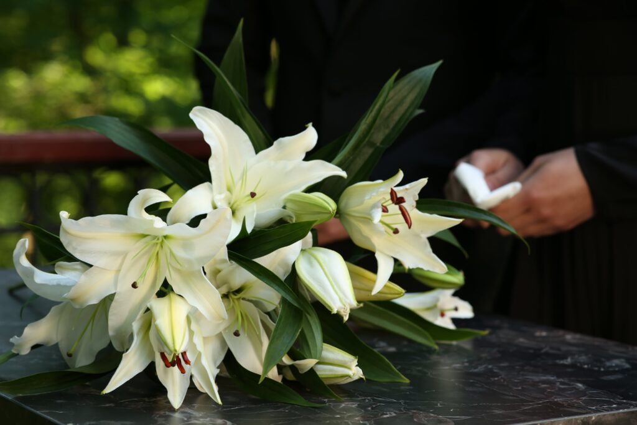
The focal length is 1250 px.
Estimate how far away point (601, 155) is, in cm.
175.6
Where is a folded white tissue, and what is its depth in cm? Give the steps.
Position in the image: (482, 188)
Opposite edges: (453, 173), (511, 197)
Span in the image = √((511 − 453)² + (197 − 173)²) = 63 px
Physical span ≈ 8.2 cm
Depth = focal length × physical span ÷ span in the image = 1250 × 8.2 ÷ 63 = 162.7 cm
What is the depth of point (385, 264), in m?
1.260
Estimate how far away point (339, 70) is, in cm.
211.5
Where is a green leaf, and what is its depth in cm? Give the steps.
Position in the image: (149, 149)
Opposite edges: (78, 117), (209, 180)
Span in the image = √((209 − 78)² + (180 − 117)²) = 145 px
Physical span ≈ 15.7 cm
Depth = focal length × physical span ÷ span in the image = 1250 × 15.7 ÷ 145 = 135.3 cm
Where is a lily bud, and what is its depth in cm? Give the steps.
Position in the image: (326, 279)
Opposite edges: (305, 249), (349, 315)
Span in the image = √((349 − 305)² + (315 − 249)²) = 79 px
Physical span ≈ 7.6 cm
Depth = focal length × physical span ÷ span in the image = 1250 × 7.6 ÷ 79 = 120.3 cm
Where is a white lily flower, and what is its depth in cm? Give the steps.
Position in the image: (251, 173)
Opposite edges: (176, 203), (344, 171)
Span in the image = √((344 − 176)² + (203 − 171)²) = 171 px
Physical span ≈ 16.9 cm
Depth = focal length × physical span ÷ span in the image = 1250 × 16.9 ÷ 171 = 123.5 cm
